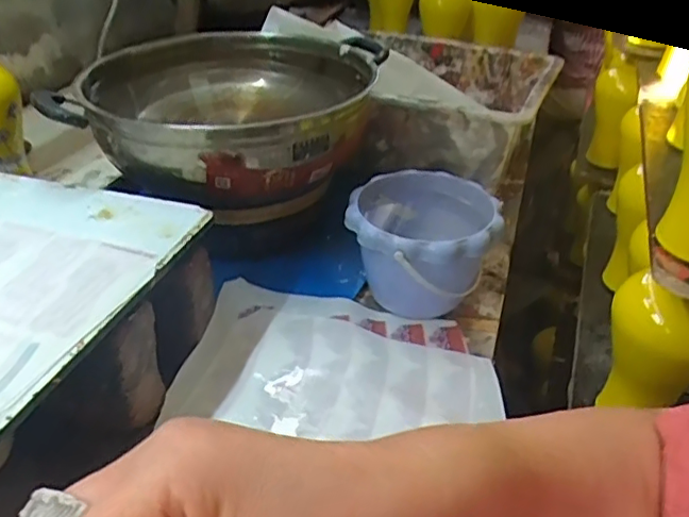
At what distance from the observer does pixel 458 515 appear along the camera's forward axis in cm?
21.5

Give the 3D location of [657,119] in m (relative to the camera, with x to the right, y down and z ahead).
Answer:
(0.396, -0.176, 0.778)

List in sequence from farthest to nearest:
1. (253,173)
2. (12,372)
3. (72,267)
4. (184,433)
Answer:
(253,173), (72,267), (12,372), (184,433)

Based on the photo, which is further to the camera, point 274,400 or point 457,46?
point 457,46

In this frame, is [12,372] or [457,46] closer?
[12,372]

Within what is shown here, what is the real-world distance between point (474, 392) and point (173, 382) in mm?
290

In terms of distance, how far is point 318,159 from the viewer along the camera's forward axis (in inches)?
25.46

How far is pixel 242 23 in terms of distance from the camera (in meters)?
1.240

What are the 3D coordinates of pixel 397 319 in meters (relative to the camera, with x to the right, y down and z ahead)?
(0.060, 0.069, 0.698)

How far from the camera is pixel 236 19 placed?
4.056 feet

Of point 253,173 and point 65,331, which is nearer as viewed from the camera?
point 65,331

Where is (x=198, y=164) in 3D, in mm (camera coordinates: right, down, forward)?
(-145, -94, 611)

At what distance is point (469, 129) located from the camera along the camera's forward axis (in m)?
0.915

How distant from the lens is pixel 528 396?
115.7 cm

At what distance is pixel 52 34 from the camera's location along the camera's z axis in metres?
1.157

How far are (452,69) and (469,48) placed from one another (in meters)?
0.068

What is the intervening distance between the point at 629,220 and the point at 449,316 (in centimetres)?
38.4

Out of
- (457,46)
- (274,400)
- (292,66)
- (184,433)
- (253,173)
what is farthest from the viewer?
(457,46)

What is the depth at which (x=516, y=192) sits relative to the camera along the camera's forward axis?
3.412ft

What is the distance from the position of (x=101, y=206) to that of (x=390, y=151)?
515 mm

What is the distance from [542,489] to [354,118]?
50.2 cm

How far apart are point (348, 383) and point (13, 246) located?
0.328 meters

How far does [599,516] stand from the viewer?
281mm
